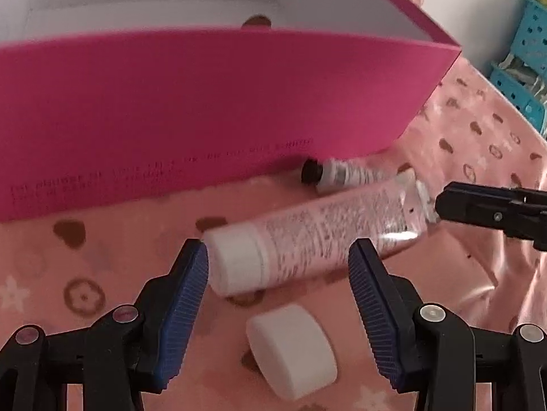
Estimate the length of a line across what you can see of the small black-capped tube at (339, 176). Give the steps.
Actual span ≈ 5.5 cm
Opposite edges: (300, 175), (382, 179)
Span in the image = √((382 − 300)² + (179 − 175)²) = 82 px
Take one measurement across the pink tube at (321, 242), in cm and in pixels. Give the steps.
Actual span ≈ 3.8 cm
Opposite edges: (310, 202), (330, 272)
Span in the image = √((330 − 310)² + (272 − 202)²) = 73 px
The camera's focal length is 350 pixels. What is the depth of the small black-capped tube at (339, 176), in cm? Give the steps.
Depth = focal length × actual span / span in the image = 350 × 5.5 / 82 = 23.5 cm
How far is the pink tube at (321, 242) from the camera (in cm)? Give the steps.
Depth = focal length × actual span / span in the image = 350 × 3.8 / 73 = 18.2 cm
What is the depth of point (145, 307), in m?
0.08
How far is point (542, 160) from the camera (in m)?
0.33
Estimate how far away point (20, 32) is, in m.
0.23
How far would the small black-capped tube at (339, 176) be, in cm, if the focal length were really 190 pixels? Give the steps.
Depth = focal length × actual span / span in the image = 190 × 5.5 / 82 = 12.7 cm
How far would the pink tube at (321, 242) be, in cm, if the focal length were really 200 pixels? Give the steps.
Depth = focal length × actual span / span in the image = 200 × 3.8 / 73 = 10.4 cm
